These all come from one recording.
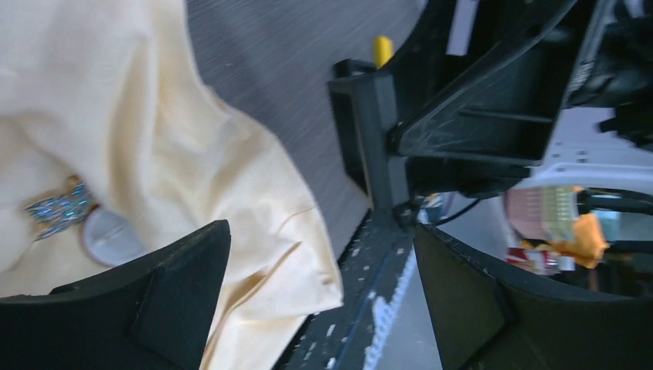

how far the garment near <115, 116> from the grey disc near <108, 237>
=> 83 millimetres
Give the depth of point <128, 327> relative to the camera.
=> 72 millimetres
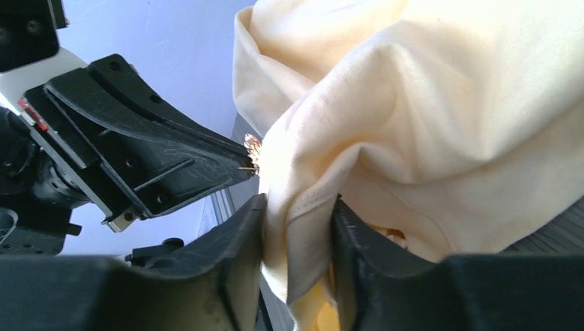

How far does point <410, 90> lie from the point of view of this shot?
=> 125 millimetres
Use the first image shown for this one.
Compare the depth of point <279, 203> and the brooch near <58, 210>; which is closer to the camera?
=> the brooch near <58, 210>
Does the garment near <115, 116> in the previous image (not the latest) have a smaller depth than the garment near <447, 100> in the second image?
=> no
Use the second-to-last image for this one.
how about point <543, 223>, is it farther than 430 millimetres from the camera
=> yes
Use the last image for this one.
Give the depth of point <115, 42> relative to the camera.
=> 567 millimetres
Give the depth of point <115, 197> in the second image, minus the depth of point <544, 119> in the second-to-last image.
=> 49 millimetres
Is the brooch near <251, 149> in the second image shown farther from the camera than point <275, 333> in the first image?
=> no
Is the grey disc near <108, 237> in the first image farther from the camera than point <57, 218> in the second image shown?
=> no
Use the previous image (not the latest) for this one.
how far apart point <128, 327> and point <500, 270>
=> 90 millimetres
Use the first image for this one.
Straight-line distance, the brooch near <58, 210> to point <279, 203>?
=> 165 millimetres
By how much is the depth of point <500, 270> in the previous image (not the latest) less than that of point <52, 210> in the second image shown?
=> 179 millimetres
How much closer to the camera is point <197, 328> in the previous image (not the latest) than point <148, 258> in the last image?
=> 335 millimetres
